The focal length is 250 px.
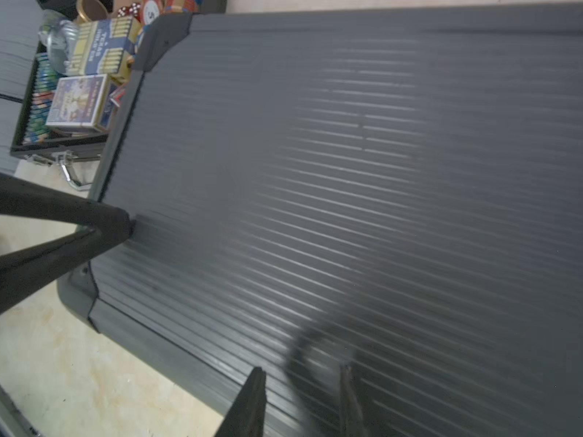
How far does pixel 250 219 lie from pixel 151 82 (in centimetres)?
11.9

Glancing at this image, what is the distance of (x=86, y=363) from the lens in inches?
10.83

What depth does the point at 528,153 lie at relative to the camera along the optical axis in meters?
0.085

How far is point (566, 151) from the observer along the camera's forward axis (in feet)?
0.266

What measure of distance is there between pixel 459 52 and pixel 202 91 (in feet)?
0.435

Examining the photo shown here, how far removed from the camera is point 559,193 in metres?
0.079

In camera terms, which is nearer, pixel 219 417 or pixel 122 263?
pixel 122 263

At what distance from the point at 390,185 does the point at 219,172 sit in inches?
3.41

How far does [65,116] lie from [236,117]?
0.287 metres

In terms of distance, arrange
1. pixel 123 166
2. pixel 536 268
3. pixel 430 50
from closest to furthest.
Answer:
1. pixel 536 268
2. pixel 430 50
3. pixel 123 166

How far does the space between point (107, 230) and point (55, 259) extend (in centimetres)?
2.3

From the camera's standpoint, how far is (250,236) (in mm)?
120

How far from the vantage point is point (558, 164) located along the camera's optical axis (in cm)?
8.1

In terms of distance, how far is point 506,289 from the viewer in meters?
0.080

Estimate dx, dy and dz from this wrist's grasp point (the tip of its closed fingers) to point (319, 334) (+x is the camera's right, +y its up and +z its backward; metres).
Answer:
(0.005, 0.009, -0.007)

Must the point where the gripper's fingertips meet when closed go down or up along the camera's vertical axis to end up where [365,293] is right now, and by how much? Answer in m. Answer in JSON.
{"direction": "up", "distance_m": 0.025}

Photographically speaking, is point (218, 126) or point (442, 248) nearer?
point (442, 248)

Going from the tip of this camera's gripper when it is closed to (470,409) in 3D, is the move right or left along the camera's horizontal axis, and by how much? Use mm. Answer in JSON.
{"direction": "right", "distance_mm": 54}

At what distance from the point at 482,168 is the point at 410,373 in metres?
0.077

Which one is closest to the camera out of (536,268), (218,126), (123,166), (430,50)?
(536,268)

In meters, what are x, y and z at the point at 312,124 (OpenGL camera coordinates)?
(0.011, 0.042, -0.120)

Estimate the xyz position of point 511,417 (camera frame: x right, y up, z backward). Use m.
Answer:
(0.071, -0.060, -0.073)

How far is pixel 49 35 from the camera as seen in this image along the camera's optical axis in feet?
1.131

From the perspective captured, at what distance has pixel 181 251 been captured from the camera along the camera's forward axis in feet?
0.438

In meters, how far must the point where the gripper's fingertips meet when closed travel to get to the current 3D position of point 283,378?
0.016

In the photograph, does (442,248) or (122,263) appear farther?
(122,263)

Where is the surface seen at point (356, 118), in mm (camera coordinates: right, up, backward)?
(30, 42, -112)
